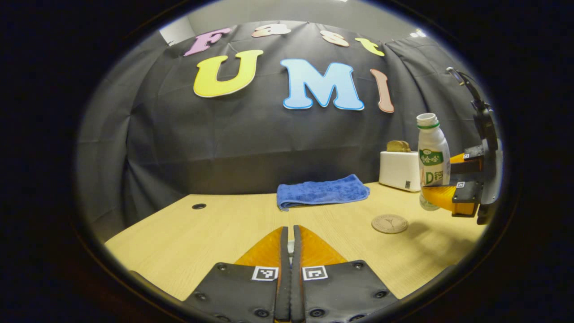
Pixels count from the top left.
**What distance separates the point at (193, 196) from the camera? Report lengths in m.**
0.579 meters.

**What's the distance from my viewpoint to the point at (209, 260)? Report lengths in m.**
0.178 meters.

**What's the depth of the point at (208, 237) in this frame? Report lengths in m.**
0.261 meters.

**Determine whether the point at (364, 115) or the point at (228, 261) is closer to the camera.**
The point at (228, 261).

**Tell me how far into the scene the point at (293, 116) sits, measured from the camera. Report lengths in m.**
0.591 meters.

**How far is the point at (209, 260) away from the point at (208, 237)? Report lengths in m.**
0.093 meters.

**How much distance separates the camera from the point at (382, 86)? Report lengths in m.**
0.611 meters.

